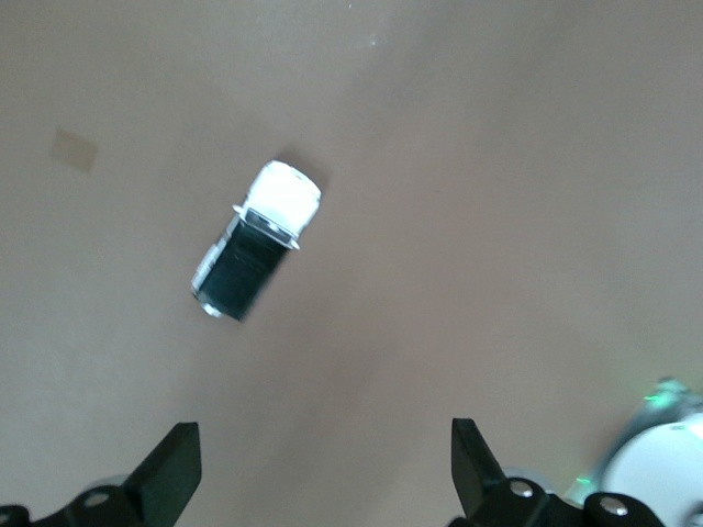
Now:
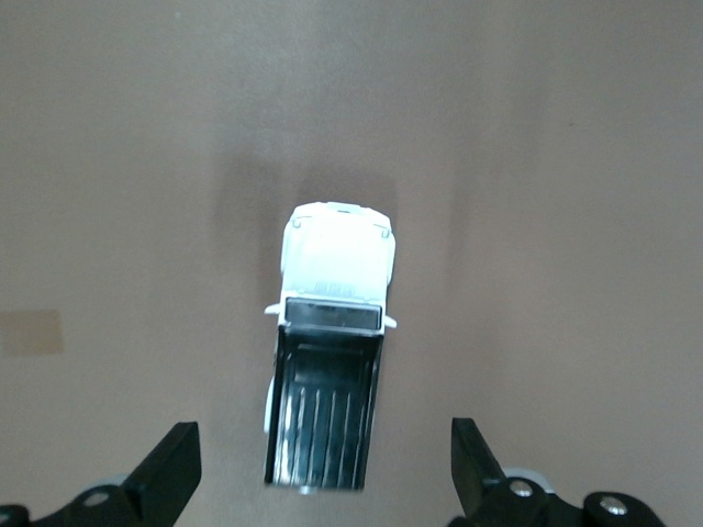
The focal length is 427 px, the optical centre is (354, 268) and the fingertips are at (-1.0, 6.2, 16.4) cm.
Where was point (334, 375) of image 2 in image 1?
[256, 257]
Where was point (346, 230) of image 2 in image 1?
[295, 187]
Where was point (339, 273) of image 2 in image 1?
[281, 208]
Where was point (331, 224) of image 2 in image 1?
[288, 180]
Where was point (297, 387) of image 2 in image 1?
[234, 253]
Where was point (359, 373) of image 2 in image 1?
[269, 262]
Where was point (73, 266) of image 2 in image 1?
[122, 125]
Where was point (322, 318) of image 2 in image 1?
[262, 226]
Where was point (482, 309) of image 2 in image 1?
[347, 264]
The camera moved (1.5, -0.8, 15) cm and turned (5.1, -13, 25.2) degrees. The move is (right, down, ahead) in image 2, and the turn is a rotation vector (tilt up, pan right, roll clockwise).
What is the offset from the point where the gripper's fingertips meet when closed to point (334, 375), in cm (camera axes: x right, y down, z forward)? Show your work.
Same point in image 1: (256, 257)
Lens distortion: small
Without the rotation = (256, 257) rotated by (-5.1, 13, -25.2) degrees = (364, 315)
Parallax in y = 315 - 375 = -60 px
Pixels from centre = 315 - 268 = 47 px
Depth = (focal length * move down - pixels from centre * move ahead) / parallax = (427 * (-0.8) - 47 * 15) / (-60) = (-341.6 - 705) / (-60) = -1046.6 / (-60) = 17.4 cm
Right of the camera = (x - centre x) * depth / focal length = (334 - 354) * 17.4 / 427 = -0.8 cm
Down from the camera = (y - centre y) * depth / focal length = (375 - 268) * 17.4 / 427 = 4.4 cm
From the fingertips = (right, down, depth) - fingertips = (-0.8, 4.4, 17.4) - (-1.0, 6.2, 16.4) = (0.2, -1.8, 1.0) cm
Between the fingers? maybe
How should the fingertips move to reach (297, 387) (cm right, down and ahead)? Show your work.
Same point in image 1: (234, 253)
Lens distortion: small
Without the rotation = (234, 253) rotated by (-5.1, 13, -25.2) degrees = (344, 320)
Parallax in y = 320 - 387 = -67 px
Pixels from centre = 320 - 268 = 52 px
Depth = (focal length * move down - pixels from centre * move ahead) / parallax = (427 * (-0.8) - 52 * 15) / (-67) = (-341.6 - 780) / (-67) = -1121.6 / (-67) = 16.7 cm
Right of the camera = (x - centre x) * depth / focal length = (297 - 354) * 16.7 / 427 = -2.2 cm
Down from the camera = (y - centre y) * depth / focal length = (387 - 268) * 16.7 / 427 = 4.7 cm
From the fingertips = (right, down, depth) - fingertips = (-2.2, 4.7, 16.7) - (-1.0, 6.2, 16.4) = (-1.2, -1.5, 0.3) cm
Between the fingers? maybe
